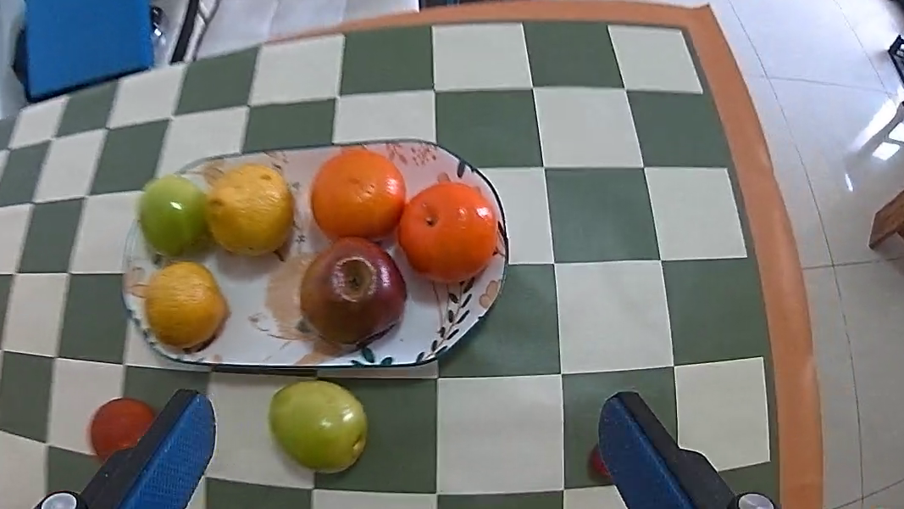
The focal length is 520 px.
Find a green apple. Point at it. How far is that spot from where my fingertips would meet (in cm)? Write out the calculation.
Where the fingertips would meet: at (408, 396), depth ≈ 12.9 cm
Green apple: at (318, 425), depth ≈ 28.5 cm
Forward = object depth - fingertip depth = 28.5 - 12.9 = 15.6 cm
Right of the fingertips ≈ -5.0 cm
Down from the fingertips ≈ 6.2 cm
Straight-line distance = sqrt(forward^2 + right^2 + down^2) = sqrt(15.6^2 + (-5.0)^2 + 6.2^2) = 17.5 cm
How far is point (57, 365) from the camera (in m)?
0.367
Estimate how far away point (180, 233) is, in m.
0.338
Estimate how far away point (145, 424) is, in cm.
30.5
